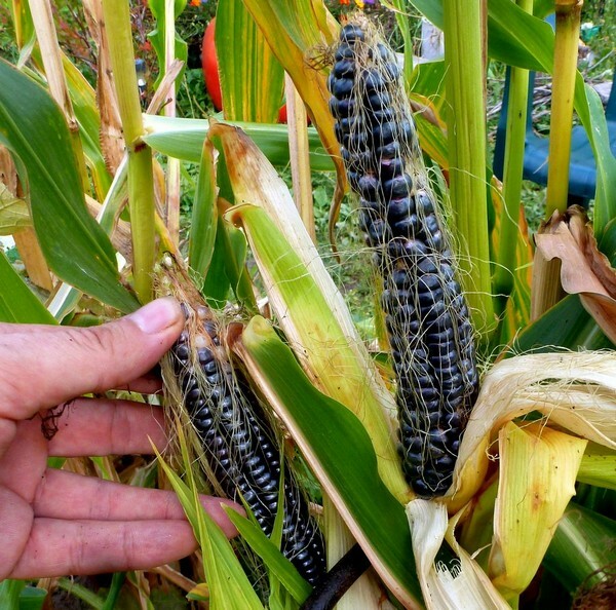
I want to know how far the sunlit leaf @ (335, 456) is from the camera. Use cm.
37.1 centimeters
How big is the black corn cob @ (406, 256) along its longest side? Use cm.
17.5 centimeters
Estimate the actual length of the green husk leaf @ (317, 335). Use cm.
13.7 centimeters
